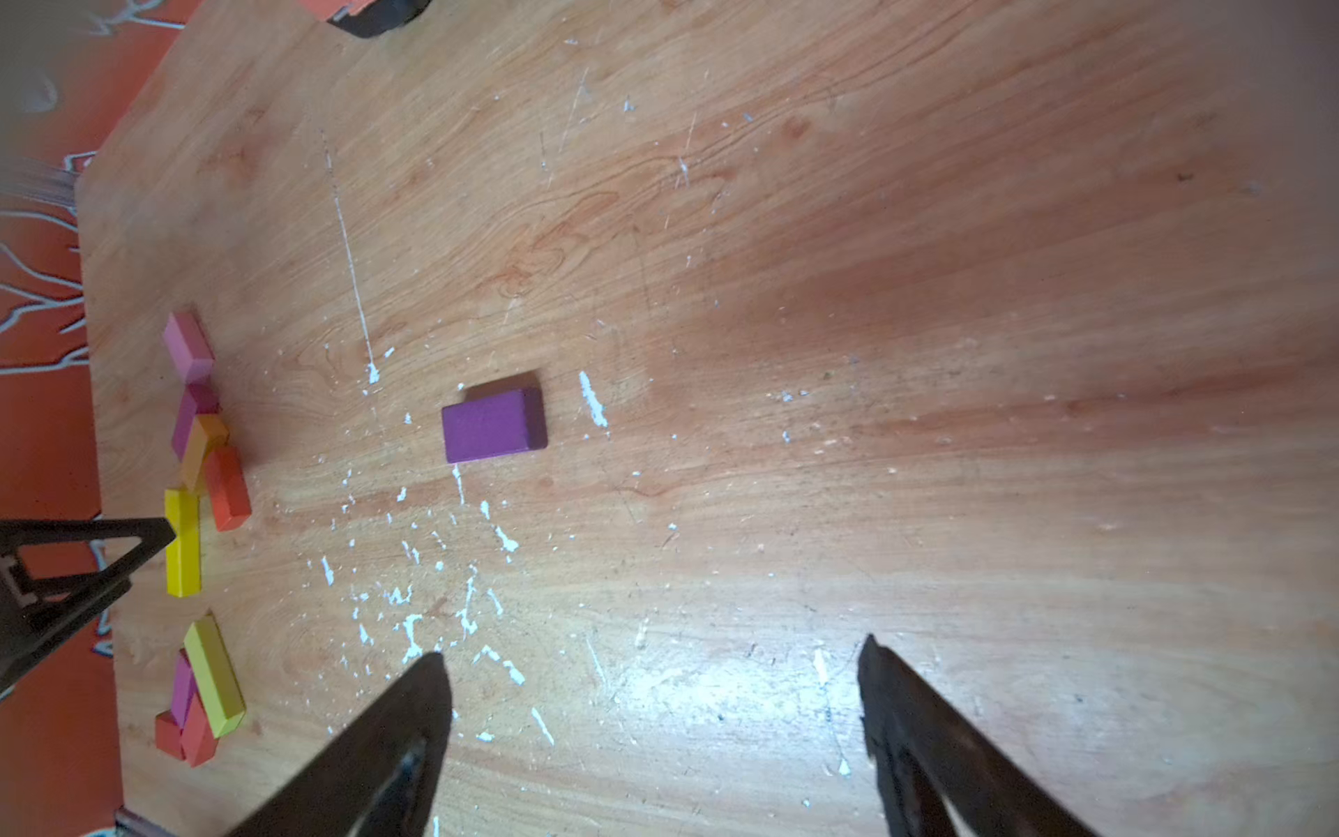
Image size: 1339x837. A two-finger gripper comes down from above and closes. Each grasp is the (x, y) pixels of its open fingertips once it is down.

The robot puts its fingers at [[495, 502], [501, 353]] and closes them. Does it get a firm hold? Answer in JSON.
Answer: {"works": true}

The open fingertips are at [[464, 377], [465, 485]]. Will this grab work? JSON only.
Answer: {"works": true}

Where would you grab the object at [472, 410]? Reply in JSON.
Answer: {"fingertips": [[494, 377], [504, 478]]}

